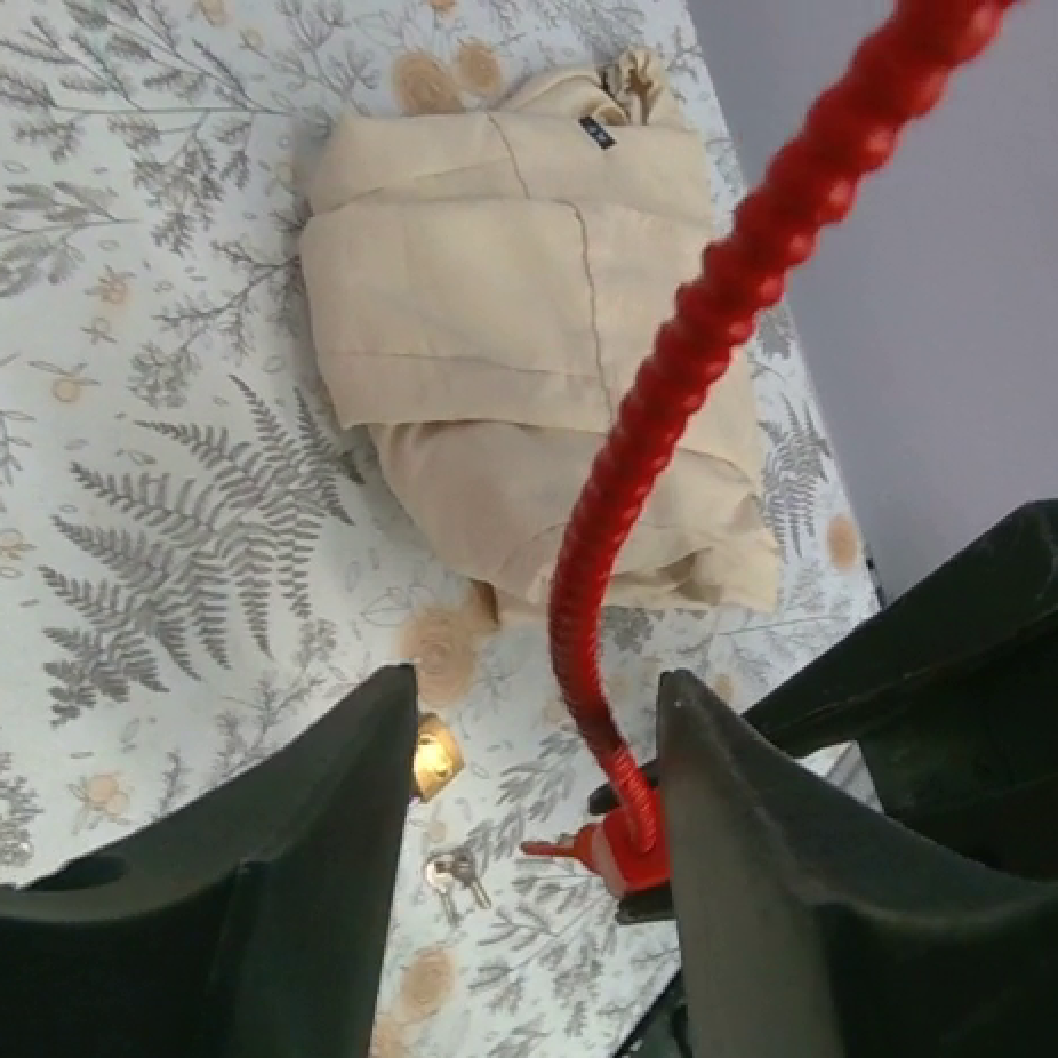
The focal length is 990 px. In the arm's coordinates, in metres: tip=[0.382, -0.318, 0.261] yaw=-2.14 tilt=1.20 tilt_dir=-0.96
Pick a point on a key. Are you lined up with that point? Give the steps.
Key: at (442, 878)
Going straight down, the gripper lands at: (12, 701)
Error right in the image ≈ 0.183 m
Error up in the image ≈ -0.075 m
Image right, in the arm's axes = (cos(yaw), sin(yaw)) = (cos(-2.14), sin(-2.14)) = (-0.539, -0.842)
Image up, in the arm's axes = (-sin(yaw), cos(yaw)) = (0.842, -0.539)
Move = error right × image right + error up × image up = 0.183 × (-0.539, -0.842) + (-0.075) × (0.842, -0.539) = (-0.162, -0.114) m
Goal = tip + move = (0.382, -0.318) + (-0.162, -0.114) = (0.220, -0.432) m
Distance to move = √((-0.162)² + (-0.114)²) = 0.198 m
Lined up (within 0.02 m)? 0.198 ≥ 0.02, so no
